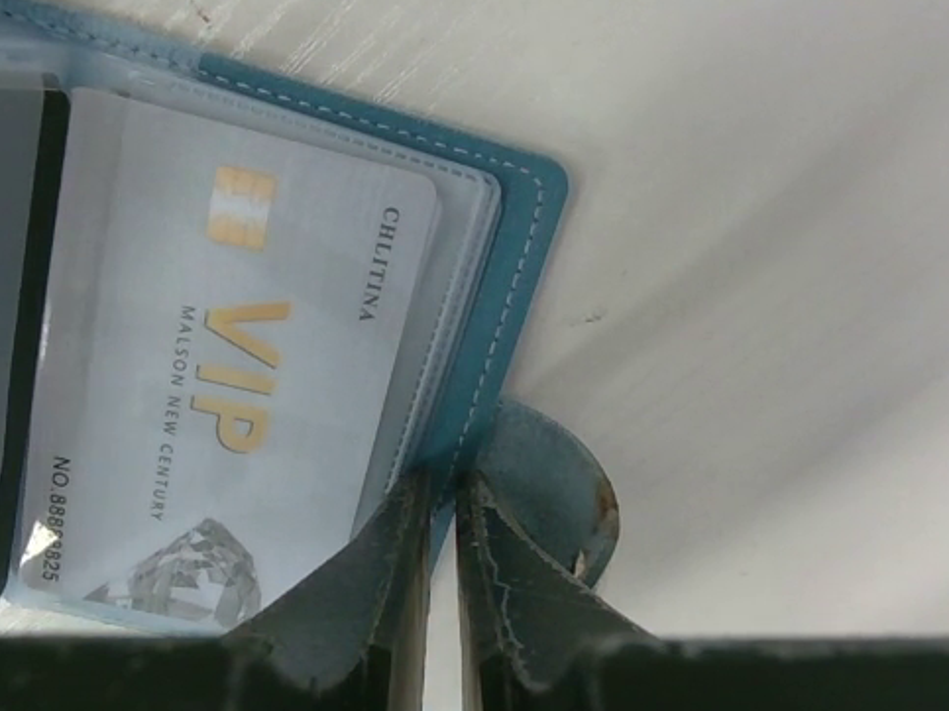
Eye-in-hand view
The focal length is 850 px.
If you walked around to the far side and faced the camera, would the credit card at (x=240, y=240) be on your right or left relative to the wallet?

Left

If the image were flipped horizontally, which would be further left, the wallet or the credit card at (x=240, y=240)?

The credit card

